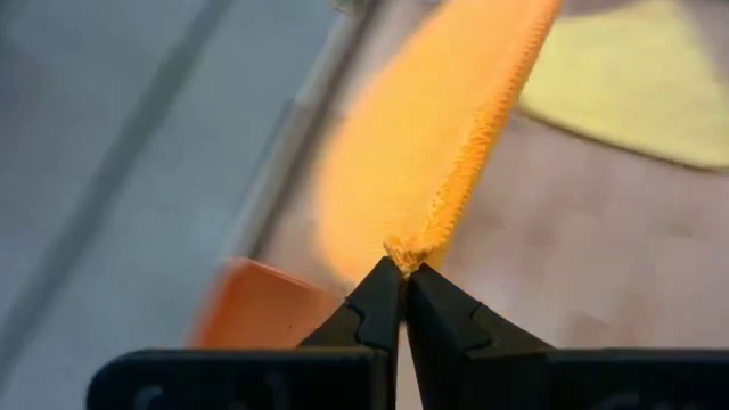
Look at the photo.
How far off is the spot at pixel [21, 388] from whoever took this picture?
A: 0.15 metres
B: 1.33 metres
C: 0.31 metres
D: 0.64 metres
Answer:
B: 1.33 metres
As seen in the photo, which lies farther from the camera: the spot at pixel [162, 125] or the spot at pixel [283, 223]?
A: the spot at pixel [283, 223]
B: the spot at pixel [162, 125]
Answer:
B: the spot at pixel [162, 125]
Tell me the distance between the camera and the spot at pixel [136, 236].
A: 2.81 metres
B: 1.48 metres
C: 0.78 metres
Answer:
B: 1.48 metres
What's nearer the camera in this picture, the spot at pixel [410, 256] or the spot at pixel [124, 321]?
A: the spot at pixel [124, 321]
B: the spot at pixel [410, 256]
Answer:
B: the spot at pixel [410, 256]
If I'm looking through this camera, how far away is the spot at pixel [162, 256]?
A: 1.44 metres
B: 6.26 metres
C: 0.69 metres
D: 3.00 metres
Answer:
A: 1.44 metres
